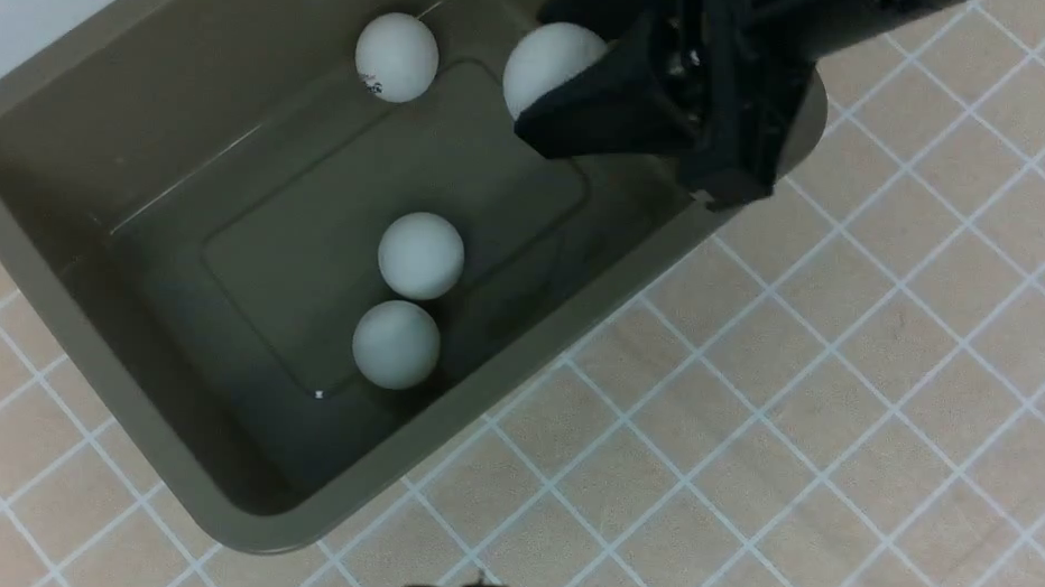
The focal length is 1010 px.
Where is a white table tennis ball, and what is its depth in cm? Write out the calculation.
Location: (396, 54)
Endpoints: (355, 58), (437, 58)
Size in the image = 437 - 355 = 82 px
Actual size ~ 3.9 cm
Depth = focal length * actual size / size in the image = 1010 * 3.9 / 82 = 48.0 cm
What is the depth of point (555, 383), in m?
0.475
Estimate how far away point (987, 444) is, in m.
0.473
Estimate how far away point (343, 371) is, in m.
0.466
